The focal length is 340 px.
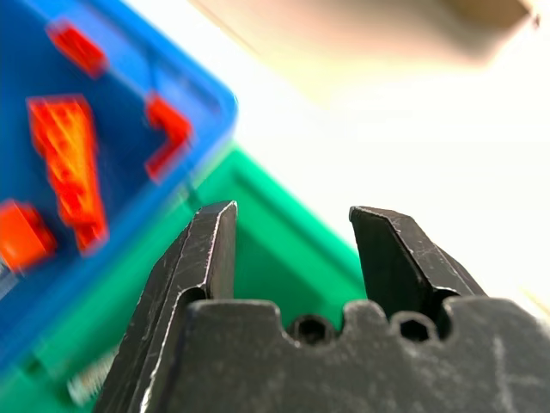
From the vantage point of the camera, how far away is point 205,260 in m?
0.066

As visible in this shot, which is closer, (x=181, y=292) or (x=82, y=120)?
(x=181, y=292)

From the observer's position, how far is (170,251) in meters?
0.071

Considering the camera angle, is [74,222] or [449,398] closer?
[449,398]

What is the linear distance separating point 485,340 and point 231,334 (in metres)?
0.041

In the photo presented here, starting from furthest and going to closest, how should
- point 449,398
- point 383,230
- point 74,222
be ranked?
point 74,222, point 383,230, point 449,398

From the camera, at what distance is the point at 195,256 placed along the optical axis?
2.65 inches

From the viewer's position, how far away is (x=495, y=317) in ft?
0.189

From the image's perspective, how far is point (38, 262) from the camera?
0.186 metres

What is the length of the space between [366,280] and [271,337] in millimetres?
48

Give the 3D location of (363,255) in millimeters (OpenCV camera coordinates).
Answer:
(27, 14, 97)

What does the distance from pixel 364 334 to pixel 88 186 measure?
17.9 centimetres

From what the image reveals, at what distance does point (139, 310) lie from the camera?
0.060 meters

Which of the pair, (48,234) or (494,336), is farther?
(48,234)

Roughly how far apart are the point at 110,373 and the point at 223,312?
0.023m

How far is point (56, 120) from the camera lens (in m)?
0.189

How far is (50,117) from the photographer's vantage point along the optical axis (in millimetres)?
191

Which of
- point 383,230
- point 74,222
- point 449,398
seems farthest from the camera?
point 74,222

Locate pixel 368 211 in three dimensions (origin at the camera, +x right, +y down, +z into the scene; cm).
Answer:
(2.6, 0.1, 9.1)

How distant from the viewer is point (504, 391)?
4.6 centimetres

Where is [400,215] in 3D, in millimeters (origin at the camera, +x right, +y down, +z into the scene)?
(32, 2, 82)

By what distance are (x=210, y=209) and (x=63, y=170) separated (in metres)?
0.142

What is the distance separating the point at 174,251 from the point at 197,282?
1.3cm
